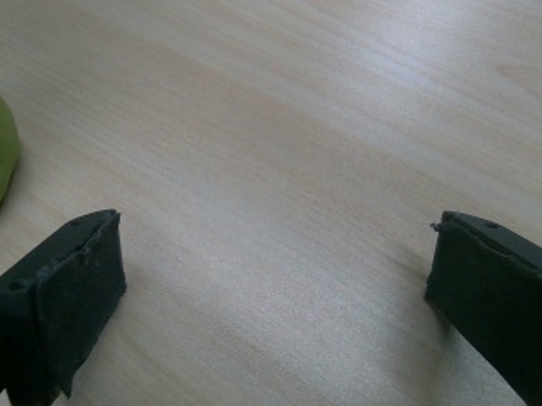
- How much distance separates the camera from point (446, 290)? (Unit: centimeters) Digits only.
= 8.1
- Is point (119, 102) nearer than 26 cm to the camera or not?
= yes
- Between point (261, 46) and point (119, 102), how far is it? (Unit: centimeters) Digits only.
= 6.0
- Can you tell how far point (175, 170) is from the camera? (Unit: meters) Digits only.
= 0.117
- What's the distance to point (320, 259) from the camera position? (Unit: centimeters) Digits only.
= 10.6
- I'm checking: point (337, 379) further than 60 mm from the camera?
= yes
